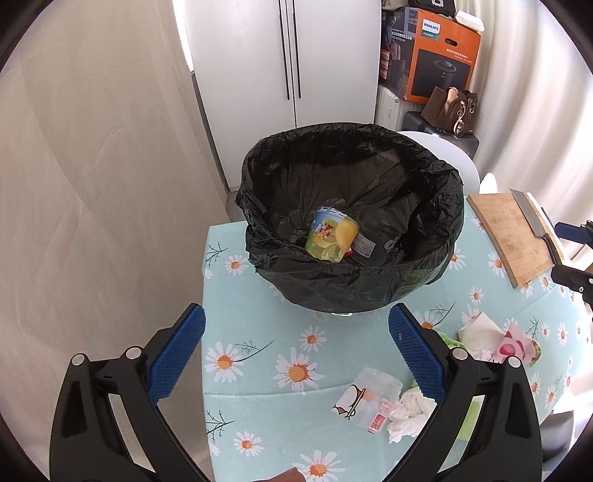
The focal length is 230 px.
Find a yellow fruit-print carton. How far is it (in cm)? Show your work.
Position in the image: (331, 237)
Endpoints: (310, 226), (350, 245)
Size in the image = √((350 - 310)² + (245 - 226)²) = 44 px
Actual size ≈ 6.1 cm
Distance = focal length · actual size / size in the image = 230 · 6.1 / 44 = 31.9 cm
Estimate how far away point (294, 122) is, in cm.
121.0
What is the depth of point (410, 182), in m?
0.280
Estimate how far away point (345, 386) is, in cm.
25.8
